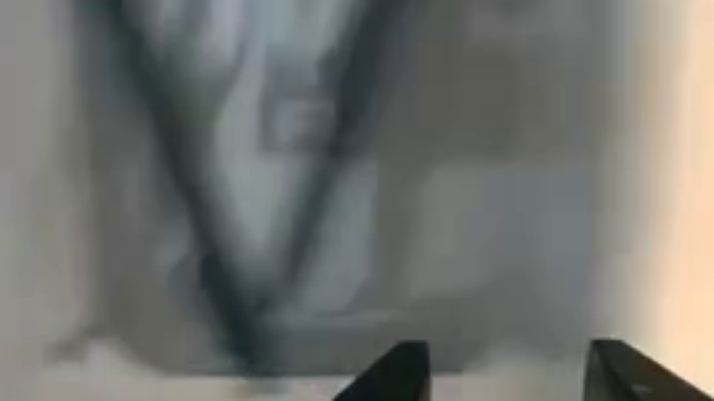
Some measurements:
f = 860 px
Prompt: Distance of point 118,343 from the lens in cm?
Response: 25 centimetres

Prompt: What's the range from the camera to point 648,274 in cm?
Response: 23 centimetres

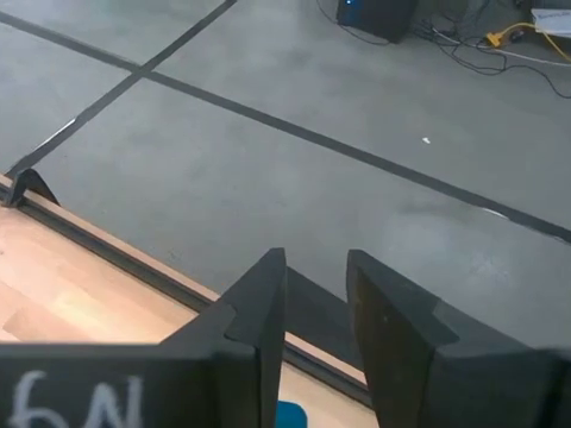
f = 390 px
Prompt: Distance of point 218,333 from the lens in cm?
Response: 6 centimetres

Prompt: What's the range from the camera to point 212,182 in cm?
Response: 184 centimetres

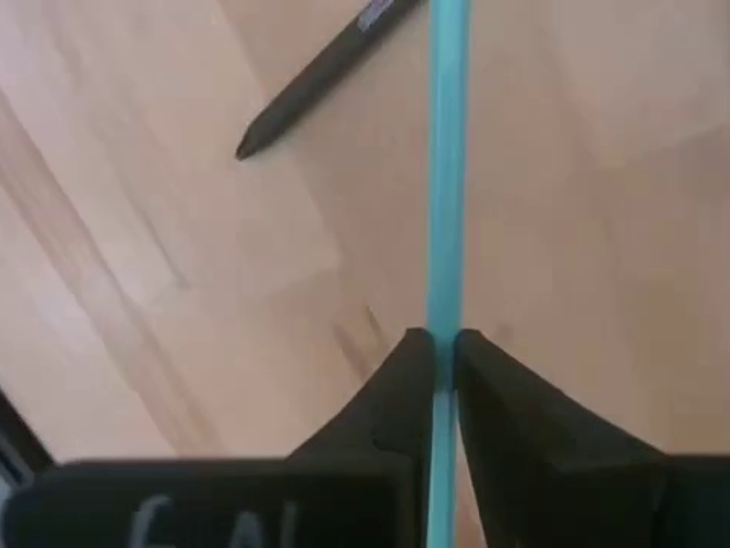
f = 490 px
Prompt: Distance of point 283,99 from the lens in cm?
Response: 17 centimetres

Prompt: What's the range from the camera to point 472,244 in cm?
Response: 18 centimetres

